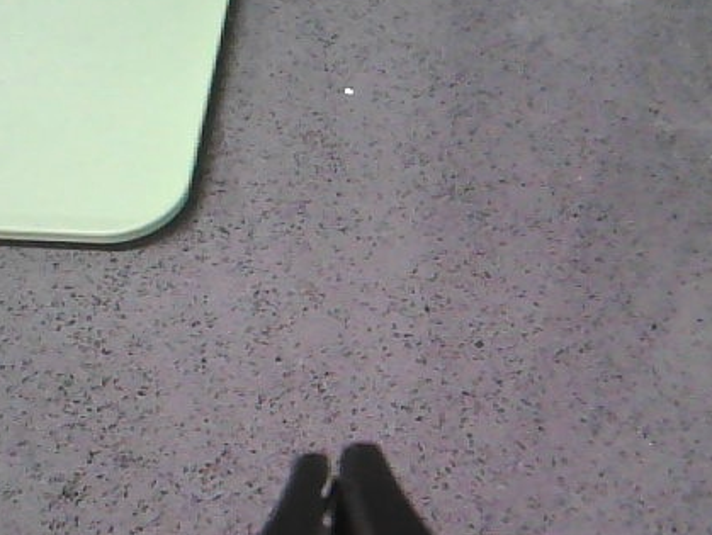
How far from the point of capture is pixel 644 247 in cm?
37.7

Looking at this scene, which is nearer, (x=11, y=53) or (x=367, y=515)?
(x=367, y=515)

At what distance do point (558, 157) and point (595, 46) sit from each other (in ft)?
0.301

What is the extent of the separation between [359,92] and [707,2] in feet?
0.708

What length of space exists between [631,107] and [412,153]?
118 millimetres

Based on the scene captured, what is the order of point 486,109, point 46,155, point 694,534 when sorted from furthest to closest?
point 486,109 > point 46,155 > point 694,534

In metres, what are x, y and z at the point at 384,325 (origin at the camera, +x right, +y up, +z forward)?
(0.012, -0.024, 0.347)

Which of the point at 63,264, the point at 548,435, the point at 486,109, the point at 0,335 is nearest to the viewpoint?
the point at 548,435

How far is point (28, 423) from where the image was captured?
1.031ft

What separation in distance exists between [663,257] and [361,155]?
0.479 feet

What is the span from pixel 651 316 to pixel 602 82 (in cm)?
15.0

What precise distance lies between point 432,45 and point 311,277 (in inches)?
6.86

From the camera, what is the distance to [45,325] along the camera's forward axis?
1.123ft

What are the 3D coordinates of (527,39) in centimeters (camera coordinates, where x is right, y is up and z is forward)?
(9.4, 12.5, 46.9)

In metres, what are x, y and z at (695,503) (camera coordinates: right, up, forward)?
(0.121, -0.084, 0.303)

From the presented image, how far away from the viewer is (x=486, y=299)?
357mm

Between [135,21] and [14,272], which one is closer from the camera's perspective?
[14,272]

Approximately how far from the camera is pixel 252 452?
1.015 ft

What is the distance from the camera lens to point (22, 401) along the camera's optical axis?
0.320 m

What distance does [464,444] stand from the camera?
31.4cm

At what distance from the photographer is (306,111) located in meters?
0.428

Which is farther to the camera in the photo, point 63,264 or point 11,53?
point 11,53

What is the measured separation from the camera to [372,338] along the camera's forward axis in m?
0.342
